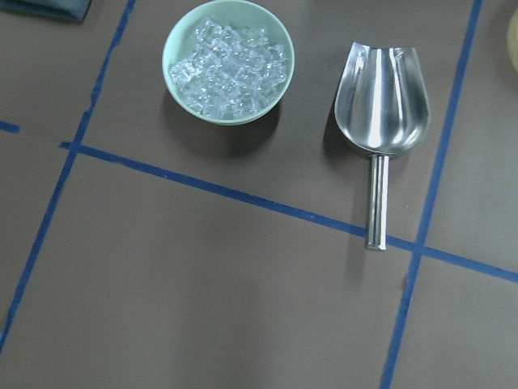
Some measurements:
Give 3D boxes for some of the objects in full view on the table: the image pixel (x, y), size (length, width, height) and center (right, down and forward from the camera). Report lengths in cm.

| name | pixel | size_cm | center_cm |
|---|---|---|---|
| metal scoop | [381, 106] | [21.8, 9.2, 5.7] | [12.6, -5.3, 39.1] |

